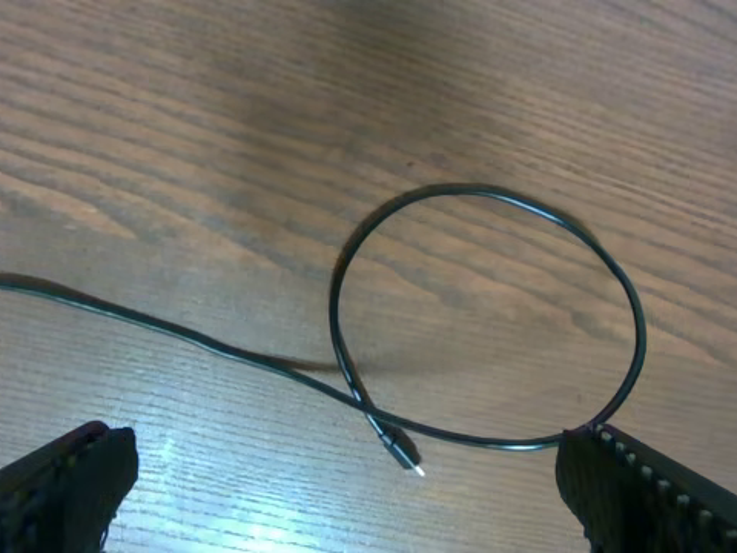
Question: How far does point (444, 450) lie from the point of view of this shot? Reply in plain English.
Answer: The distance from the camera to point (444, 450) is 276 mm.

Question: Point (283, 137) — depth? Reply in plain English.
Answer: The distance from the camera to point (283, 137) is 259 mm.

Question: Tell me if point (392, 171) is beyond 600 mm from the camera.
Answer: Nope.

Question: I'm wondering how far point (249, 235) is from point (317, 340). Reply in plain English.
Answer: The distance separating point (317, 340) and point (249, 235) is roughly 65 mm.

